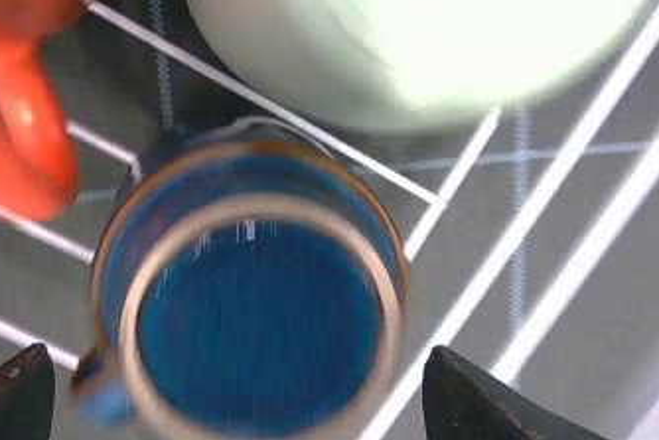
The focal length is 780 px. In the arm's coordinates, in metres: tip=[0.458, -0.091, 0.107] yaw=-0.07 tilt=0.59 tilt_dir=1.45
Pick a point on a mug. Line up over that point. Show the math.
Mug: pixel (249, 269)
Spot straight below the gripper: (237, 367)
Error right in the picture ≈ 0.002 m
Error up in the picture ≈ 0.024 m
Picture right, in the arm's axes = (cos(yaw), sin(yaw)) = (cos(-0.07), sin(-0.07)) = (0.998, -0.070)
Picture up, in the arm's axes = (-sin(yaw), cos(yaw)) = (0.070, 0.998)
Move = error right * picture right + error up * picture up = 0.002 * (0.998, -0.070) + 0.024 * (0.070, 0.998) = (0.004, 0.024) m
New position = tip + move = (0.458, -0.091) + (0.004, 0.024) = (0.462, -0.067) m
Distance to move = sqrt(0.004^2 + 0.024^2) = 0.024 m
Already lined up (within 0.02 m)? 0.024 >= 0.02, so no
